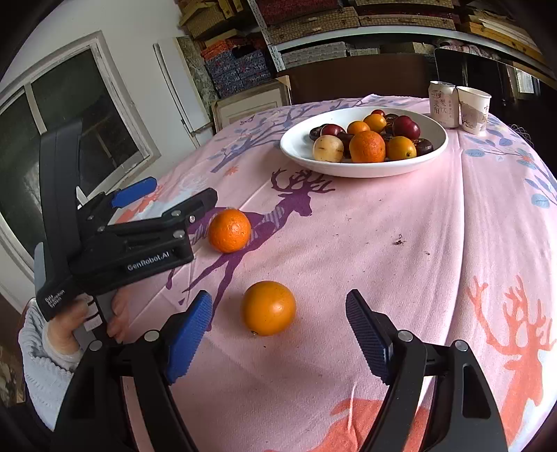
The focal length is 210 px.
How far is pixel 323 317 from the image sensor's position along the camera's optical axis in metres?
0.141

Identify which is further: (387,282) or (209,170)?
(209,170)

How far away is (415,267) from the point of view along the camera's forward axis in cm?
14.0

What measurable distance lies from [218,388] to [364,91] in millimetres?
1294

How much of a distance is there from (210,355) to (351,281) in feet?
0.404

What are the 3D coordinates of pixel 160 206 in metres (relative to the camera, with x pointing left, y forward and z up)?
(0.237, 0.377, 0.062)

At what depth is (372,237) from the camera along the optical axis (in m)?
0.177

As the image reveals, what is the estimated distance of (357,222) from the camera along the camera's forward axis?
0.196 meters

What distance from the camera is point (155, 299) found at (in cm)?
20.4

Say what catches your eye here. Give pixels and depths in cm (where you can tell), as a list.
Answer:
- white bowl (303, 153)
- smooth orange (268, 308): 12.7 cm

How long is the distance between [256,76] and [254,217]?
4.728ft

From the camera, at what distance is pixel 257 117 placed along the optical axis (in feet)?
2.106

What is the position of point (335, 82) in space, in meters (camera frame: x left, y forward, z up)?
(-0.314, 0.946, 0.869)

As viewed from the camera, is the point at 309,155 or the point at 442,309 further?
the point at 309,155

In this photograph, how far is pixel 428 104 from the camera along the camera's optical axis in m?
0.373

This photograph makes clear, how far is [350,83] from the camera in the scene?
91.0 cm

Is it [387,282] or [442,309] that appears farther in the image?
[387,282]

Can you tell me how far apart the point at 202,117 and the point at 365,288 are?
170.0 centimetres
